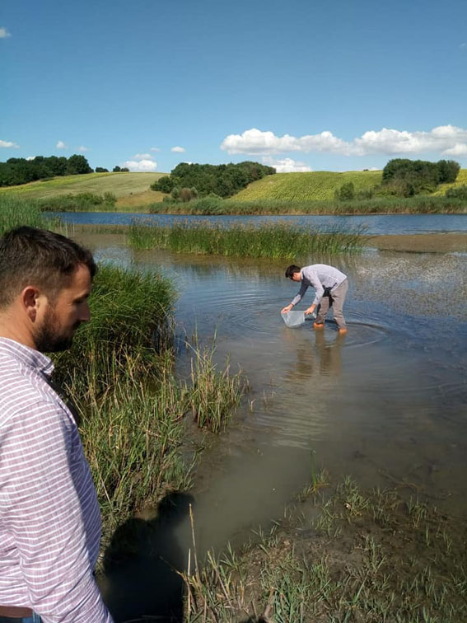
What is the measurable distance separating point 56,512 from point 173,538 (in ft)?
7.97

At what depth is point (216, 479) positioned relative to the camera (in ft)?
13.2

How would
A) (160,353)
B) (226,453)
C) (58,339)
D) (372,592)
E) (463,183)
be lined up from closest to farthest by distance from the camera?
(58,339) → (372,592) → (226,453) → (160,353) → (463,183)

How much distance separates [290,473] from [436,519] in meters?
1.17

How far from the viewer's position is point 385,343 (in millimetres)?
8047

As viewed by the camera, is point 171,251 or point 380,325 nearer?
point 380,325

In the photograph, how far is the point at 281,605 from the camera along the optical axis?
7.97 feet

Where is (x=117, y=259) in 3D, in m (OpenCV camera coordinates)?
(-4.01, -1.81, 16.64)

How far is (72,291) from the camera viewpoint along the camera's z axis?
139 cm

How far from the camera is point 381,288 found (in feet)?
42.0

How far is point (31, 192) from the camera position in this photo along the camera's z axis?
77125mm

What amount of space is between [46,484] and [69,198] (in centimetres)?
6838

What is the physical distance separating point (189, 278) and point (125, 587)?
11.7 meters

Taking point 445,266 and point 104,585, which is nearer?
point 104,585

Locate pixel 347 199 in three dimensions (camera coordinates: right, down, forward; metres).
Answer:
(12.70, -12.56, 53.81)

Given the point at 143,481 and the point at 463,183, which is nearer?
the point at 143,481

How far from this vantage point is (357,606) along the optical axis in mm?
2562

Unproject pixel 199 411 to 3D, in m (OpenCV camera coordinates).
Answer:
(-0.35, 1.02, 4.93)

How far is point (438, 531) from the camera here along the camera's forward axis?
3.29m

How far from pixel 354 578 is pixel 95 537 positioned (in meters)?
2.01

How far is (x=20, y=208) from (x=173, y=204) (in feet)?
128

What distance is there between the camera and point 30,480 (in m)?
1.10

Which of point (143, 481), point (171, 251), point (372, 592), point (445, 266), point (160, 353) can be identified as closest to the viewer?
point (372, 592)
